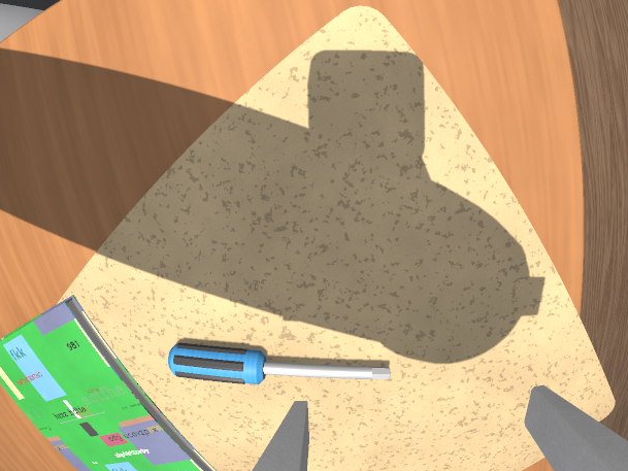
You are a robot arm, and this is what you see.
> how much distance between gripper fingers and pixel <15, 227>
Round it.
~25 cm
> Move the end effector until it points at the book at pixel <96, 408> — how far in each direction, sideways and vertical? Round it.
19 cm left, 9 cm down
> How far ahead of your fingertips is the screwdriver at pixel <254, 366>, counting only the way the gripper faces? Round it.
~9 cm
> How much do the fingers need to go left or right to get in line with the screwdriver at pixel <254, 366>? Round it.
7 cm left
> Estimate how far pixel <0, 338> sits to the left or right of the gripper tips. Round it.
29 cm left
> On the wrist camera, does the arm need to shift up or down to be pointed dead at pixel <270, 227>?
up
